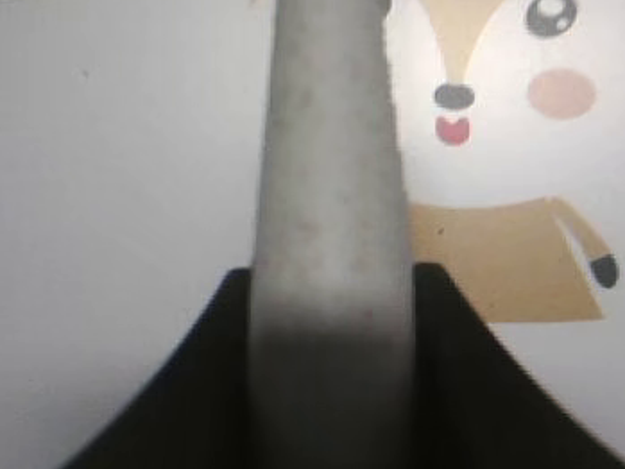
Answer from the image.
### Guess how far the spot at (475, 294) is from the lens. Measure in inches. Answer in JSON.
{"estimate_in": 6.8}

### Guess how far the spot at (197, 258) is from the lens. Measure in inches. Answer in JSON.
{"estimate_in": 7.1}

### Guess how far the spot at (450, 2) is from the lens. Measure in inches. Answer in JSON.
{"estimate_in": 6.9}

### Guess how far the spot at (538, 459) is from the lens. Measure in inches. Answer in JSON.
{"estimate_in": 3.0}

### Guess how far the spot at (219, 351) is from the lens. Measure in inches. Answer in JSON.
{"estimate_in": 3.8}

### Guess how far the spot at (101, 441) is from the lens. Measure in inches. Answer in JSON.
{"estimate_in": 3.2}

